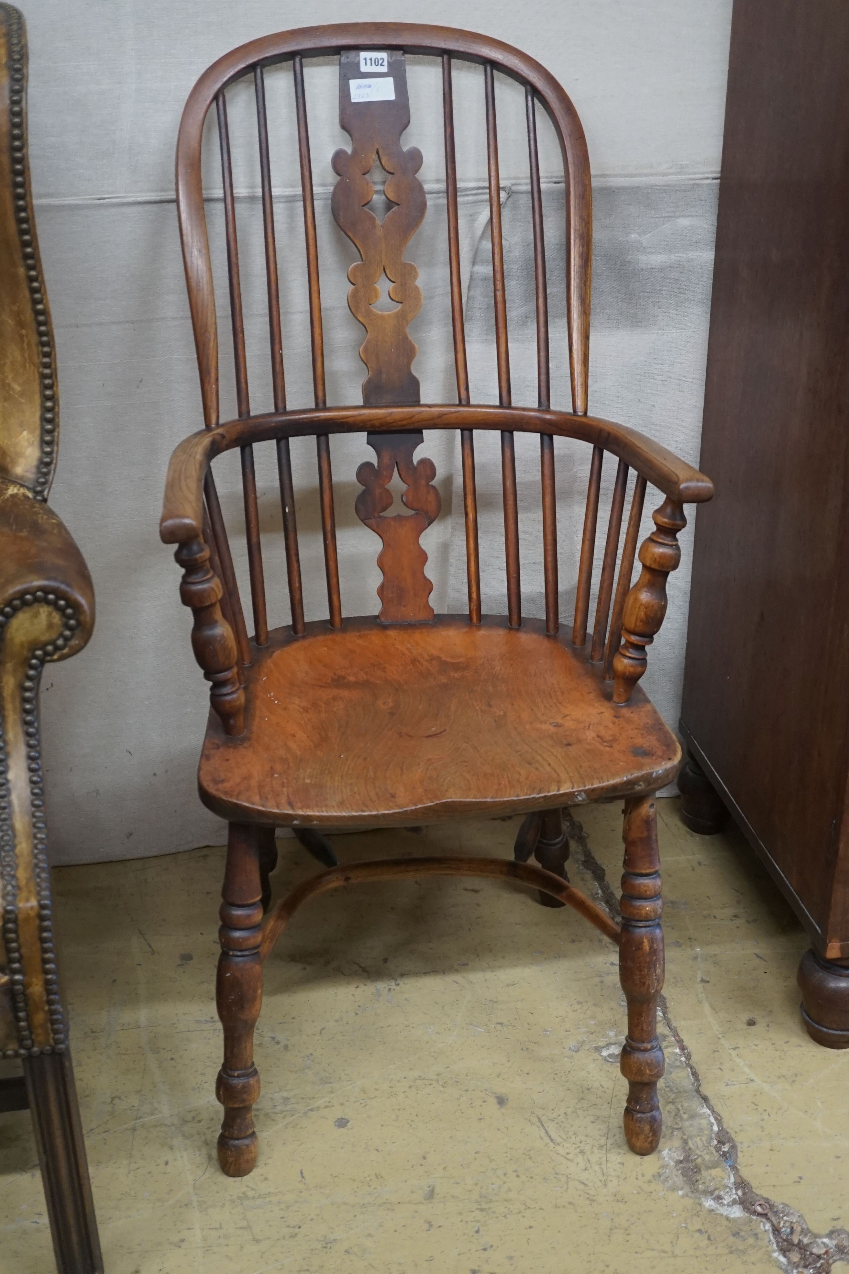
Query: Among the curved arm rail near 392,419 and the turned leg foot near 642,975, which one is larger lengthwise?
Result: curved arm rail
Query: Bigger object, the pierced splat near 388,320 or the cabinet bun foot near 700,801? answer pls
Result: pierced splat
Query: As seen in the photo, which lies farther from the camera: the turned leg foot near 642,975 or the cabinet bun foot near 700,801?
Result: cabinet bun foot
